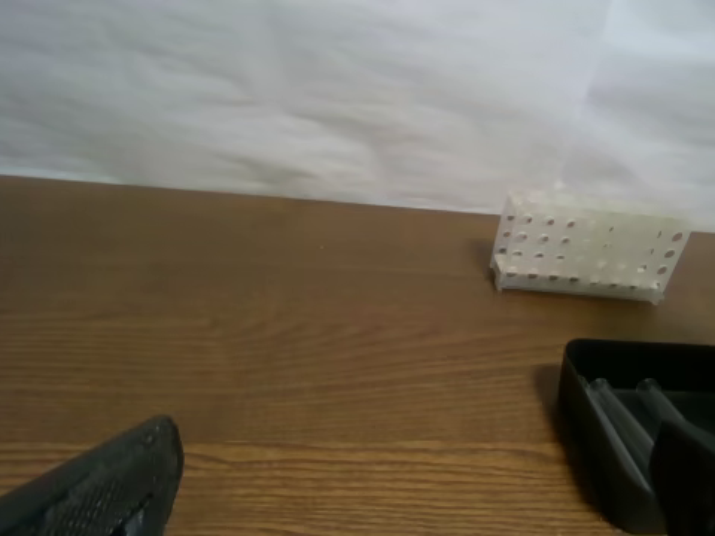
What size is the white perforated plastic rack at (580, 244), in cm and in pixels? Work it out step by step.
True span ≈ 19.2 cm
Opposite edges: (497, 238), (679, 254)
Span in the image = sqrt((679 - 497)^2 + (254 - 238)^2) = 183 px
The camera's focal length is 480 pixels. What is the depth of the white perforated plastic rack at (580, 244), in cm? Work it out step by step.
Depth = focal length * true span / span in the image = 480 * 19.2 / 183 = 50.4 cm
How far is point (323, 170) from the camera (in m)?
0.61
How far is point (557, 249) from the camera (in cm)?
48.0
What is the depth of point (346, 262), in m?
0.49
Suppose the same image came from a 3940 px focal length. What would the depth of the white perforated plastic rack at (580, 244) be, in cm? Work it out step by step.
Depth = focal length * true span / span in the image = 3940 * 19.2 / 183 = 413.4 cm
